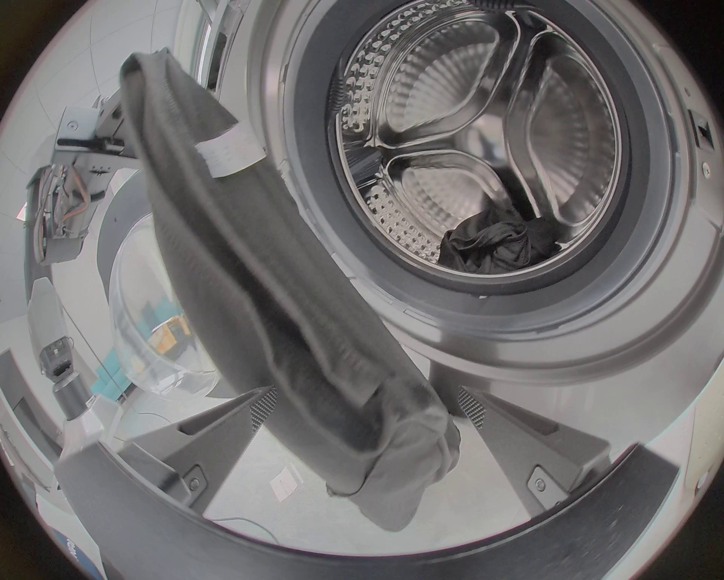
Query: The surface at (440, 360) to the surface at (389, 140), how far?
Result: 46.0 cm.
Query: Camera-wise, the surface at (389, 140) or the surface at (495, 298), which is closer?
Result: The surface at (495, 298).
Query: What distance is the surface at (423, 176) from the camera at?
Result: 40.3 cm.
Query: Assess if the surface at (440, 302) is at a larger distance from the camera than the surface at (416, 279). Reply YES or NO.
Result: NO.
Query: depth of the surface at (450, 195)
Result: 39.0 cm.
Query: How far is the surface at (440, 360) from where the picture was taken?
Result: 24.3 cm.
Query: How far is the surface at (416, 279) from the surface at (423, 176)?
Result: 30.6 cm.
